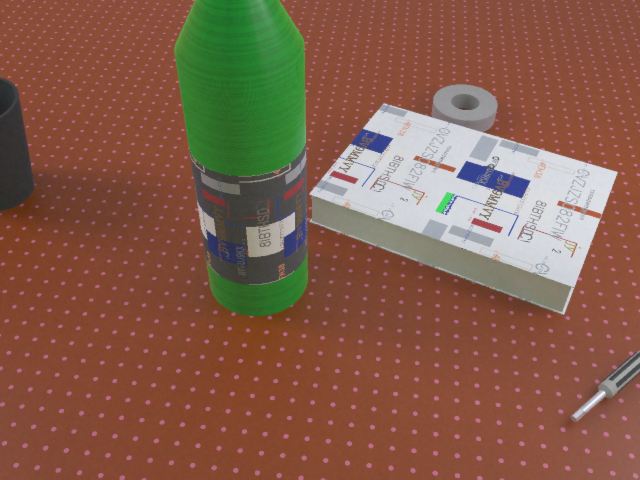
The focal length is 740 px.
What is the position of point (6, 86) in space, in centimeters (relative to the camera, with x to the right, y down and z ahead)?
(-29.7, -14.6, 70.0)

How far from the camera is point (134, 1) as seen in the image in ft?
3.400

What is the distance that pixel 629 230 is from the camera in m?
0.708

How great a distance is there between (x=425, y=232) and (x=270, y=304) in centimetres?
15.1

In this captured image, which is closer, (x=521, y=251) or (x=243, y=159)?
(x=243, y=159)

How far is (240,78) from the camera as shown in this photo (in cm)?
46.8

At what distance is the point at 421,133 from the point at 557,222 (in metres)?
0.172

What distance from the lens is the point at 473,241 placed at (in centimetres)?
64.6

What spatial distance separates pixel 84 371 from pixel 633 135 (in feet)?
2.038

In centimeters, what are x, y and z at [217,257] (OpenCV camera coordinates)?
(-8.3, 1.4, 59.5)

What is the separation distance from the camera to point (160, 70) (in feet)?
2.981

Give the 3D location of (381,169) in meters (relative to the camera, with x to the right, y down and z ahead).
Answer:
(0.060, -0.068, 0.716)

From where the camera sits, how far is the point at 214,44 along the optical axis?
0.463m

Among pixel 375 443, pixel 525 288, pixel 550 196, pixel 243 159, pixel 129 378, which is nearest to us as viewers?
pixel 243 159

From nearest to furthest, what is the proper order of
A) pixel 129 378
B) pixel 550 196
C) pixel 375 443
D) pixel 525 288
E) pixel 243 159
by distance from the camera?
pixel 243 159, pixel 375 443, pixel 129 378, pixel 525 288, pixel 550 196

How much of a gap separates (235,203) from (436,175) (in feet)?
0.803

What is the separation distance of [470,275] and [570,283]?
0.087m

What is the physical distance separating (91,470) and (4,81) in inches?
15.03

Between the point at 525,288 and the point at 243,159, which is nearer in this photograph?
the point at 243,159

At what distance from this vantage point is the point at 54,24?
0.989 m

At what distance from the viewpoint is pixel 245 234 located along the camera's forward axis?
0.563 meters

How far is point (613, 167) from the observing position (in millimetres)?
776

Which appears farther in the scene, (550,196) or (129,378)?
(550,196)
